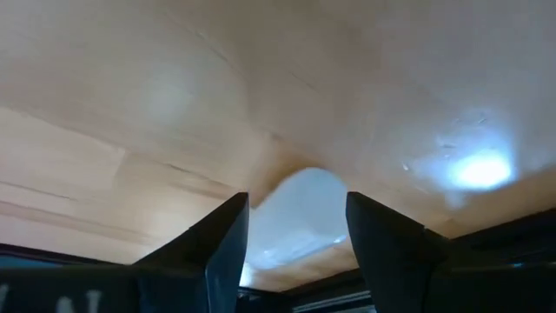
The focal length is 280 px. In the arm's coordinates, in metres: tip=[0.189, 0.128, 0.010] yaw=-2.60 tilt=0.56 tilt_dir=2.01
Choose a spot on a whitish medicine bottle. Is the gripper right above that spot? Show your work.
Whitish medicine bottle: at (299, 213)
Going straight down, the gripper lands at: (304, 154)
Gap right in the image ≈ -0.001 m
Gap up in the image ≈ -0.024 m
Image right, in the arm's axes = (cos(yaw), sin(yaw)) = (cos(-2.60), sin(-2.60)) = (-0.857, -0.516)
Image up, in the arm's axes = (-sin(yaw), cos(yaw)) = (0.516, -0.857)
Move = gap right × image right + gap up × image up = -0.001 × (-0.857, -0.516) + (-0.024) × (0.516, -0.857) = (-0.012, 0.021) m
New position = tip + move = (0.189, 0.128) + (-0.012, 0.021) = (0.177, 0.149) m
Length of the move = √((-0.012)² + 0.021²) = 0.024 m
Lined up (within 0.02 m)? 0.024 ≥ 0.02, so no
